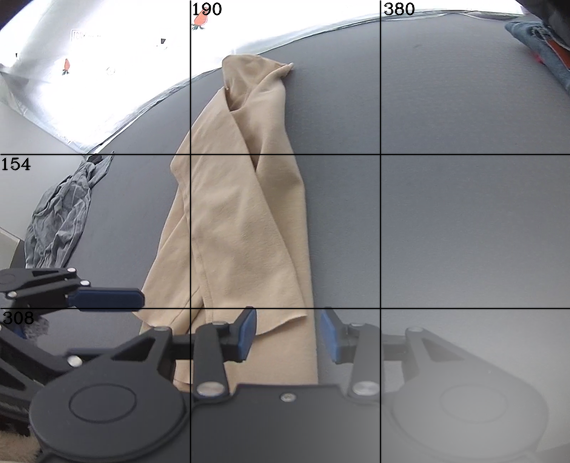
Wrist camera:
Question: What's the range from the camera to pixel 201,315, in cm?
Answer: 23.2 cm.

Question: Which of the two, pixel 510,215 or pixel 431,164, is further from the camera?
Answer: Pixel 431,164.

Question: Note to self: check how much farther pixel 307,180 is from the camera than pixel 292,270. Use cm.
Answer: 6.2 cm.

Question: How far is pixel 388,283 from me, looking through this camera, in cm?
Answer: 19.4 cm.

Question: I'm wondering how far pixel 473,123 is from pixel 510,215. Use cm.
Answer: 12.3 cm.

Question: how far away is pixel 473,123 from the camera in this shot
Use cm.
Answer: 22.1 cm.

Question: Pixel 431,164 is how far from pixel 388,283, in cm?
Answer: 12.8 cm.

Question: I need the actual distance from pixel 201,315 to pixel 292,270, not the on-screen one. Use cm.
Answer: 10.0 cm.

